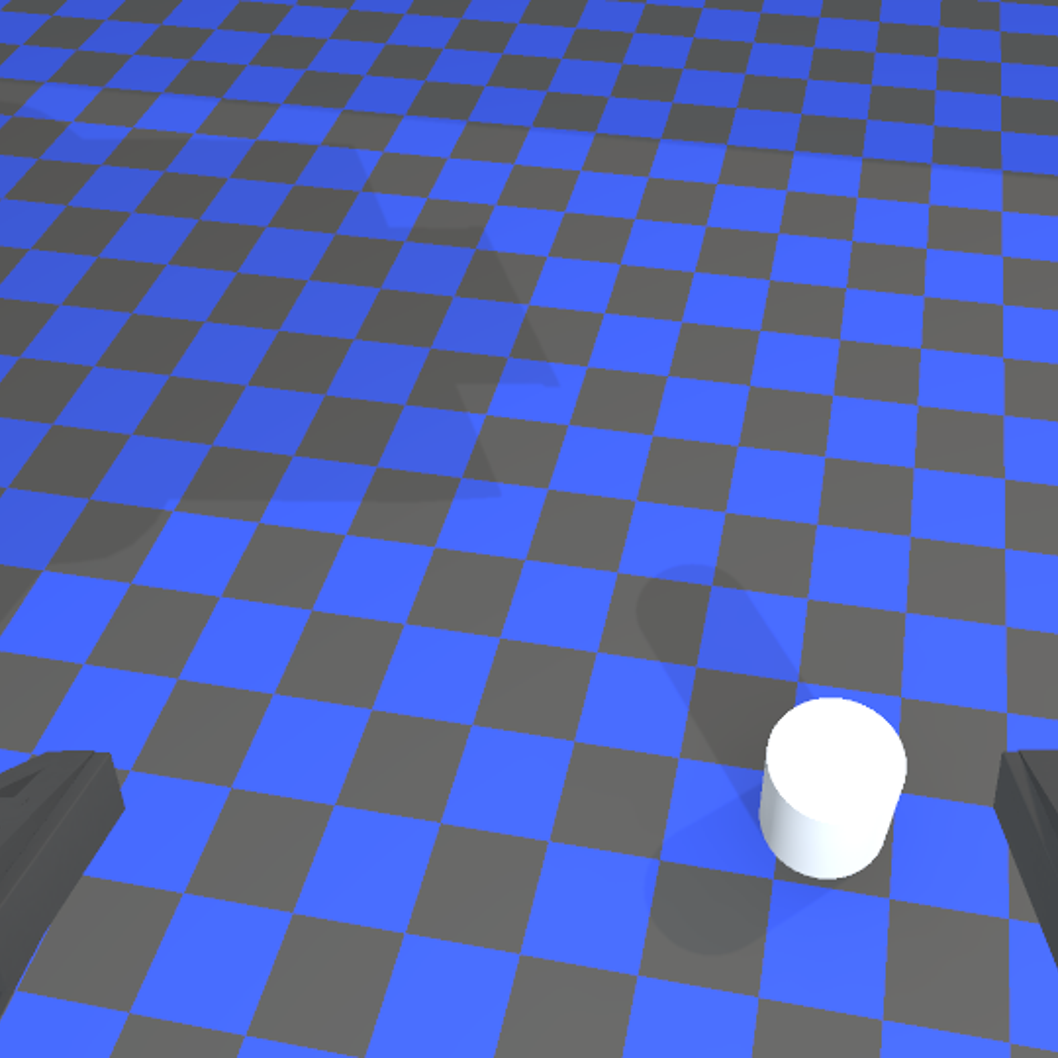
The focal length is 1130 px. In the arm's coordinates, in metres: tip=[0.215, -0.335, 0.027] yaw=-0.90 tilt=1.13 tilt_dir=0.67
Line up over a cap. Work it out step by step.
Cap: pixel (829, 786)
Where the gripper would land, going straight down: (602, 1007)
Error right in the image: about 0.033 m
Error up in the image: about 0.024 m
Image right, in the arm's axes = (cos(yaw), sin(yaw)) = (cos(-0.90), sin(-0.90)) = (0.622, -0.783)
Image up, in the arm's axes = (-sin(yaw), cos(yaw)) = (0.783, 0.622)
Move = error right * image right + error up * image up = 0.033 * (0.622, -0.783) + 0.024 * (0.783, 0.622) = (0.039, -0.011) m
Goal = tip + move = (0.215, -0.335) + (0.039, -0.011) = (0.254, -0.346) m
Distance to move = sqrt(0.039^2 + (-0.011)^2) = 0.041 m
Lined up before moving (within 0.02 m)? 0.041 >= 0.02, so no
